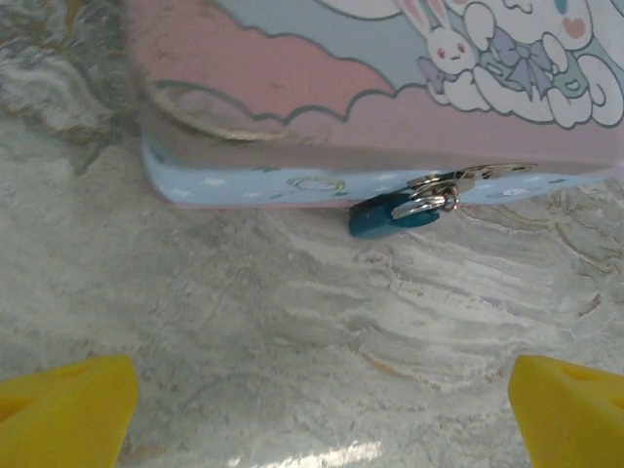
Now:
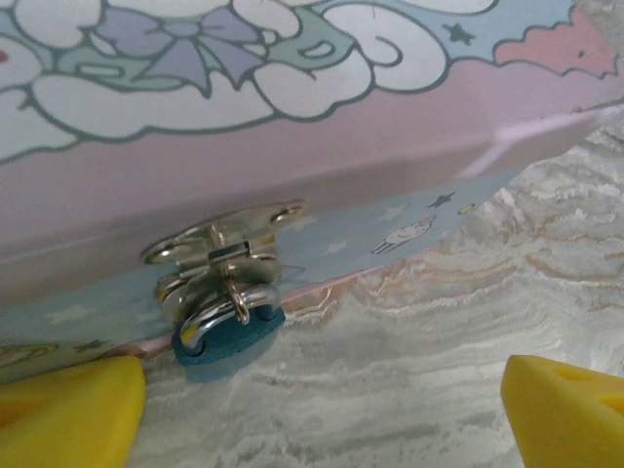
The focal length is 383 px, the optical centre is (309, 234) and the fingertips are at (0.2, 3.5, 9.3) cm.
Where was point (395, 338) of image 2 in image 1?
[465, 234]
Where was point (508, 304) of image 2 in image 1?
[533, 246]
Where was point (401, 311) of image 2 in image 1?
[474, 220]
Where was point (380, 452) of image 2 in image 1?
[437, 291]
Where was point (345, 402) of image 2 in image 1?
[428, 256]
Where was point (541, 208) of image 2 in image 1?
[578, 197]
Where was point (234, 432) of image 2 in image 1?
[367, 245]
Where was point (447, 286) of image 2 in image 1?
[504, 218]
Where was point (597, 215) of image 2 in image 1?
[609, 219]
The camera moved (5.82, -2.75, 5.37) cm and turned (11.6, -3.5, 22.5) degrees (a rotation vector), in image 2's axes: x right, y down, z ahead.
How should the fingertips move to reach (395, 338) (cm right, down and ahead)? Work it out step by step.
Same point in image 1: (465, 234)
Lens distortion: small
With the camera's turn undone = (465, 234) rotated by (-11.6, 3.5, -22.5) degrees = (496, 245)
Parallax in x = 496 − 395 = 101 px
Pixels from centre = 496 − 309 = 187 px
Depth = (focal length × move right − pixels from centre × move ahead) ÷ parallax = (383 × 5.82 − 187 × 5.37) ÷ 101 = (2229.06 − 1004.19) ÷ 101 = 1224.87 ÷ 101 = 12.1 cm
Right of the camera = (x − centre x) × depth ÷ focal length = (395 − 309) × 12.1 ÷ 383 = 2.7 cm
Down from the camera = (y − centre y) × depth ÷ focal length = (338 − 234) × 12.1 ÷ 383 = 3.3 cm
From the fingertips = (right, down, depth) − fingertips = (2.7, 3.3, 12.1) − (0.2, 3.5, 9.3) = (2.5, -0.2, 2.8) cm
Between the fingers? no
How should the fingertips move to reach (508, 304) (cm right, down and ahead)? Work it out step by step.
Same point in image 1: (533, 246)
Lens distortion: small
With the camera's turn undone = (533, 246) rotated by (-11.6, 3.5, -22.5) degrees = (568, 229)
Parallax in y = 229 − 304 = -75 px
Pixels from centre = 229 − 234 = -5 px
Depth = (focal length × move down − pixels from centre × move ahead) ÷ parallax = (383 × (-2.75) − (-5) × 5.37) ÷ (-75) = (-1053.25 − (-26.85)) ÷ (-75) = -1026.4 ÷ (-75) = 13.7 cm
Right of the camera = (x − centre x) × depth ÷ focal length = (508 − 309) × 13.7 ÷ 383 = 7.1 cm
Down from the camera = (y − centre y) × depth ÷ focal length = (304 − 234) × 13.7 ÷ 383 = 2.5 cm
From the fingertips = (right, down, depth) − fingertips = (7.1, 2.5, 13.7) − (0.2, 3.5, 9.3) = (6.9, -1.0, 4.4) cm
Between the fingers? no
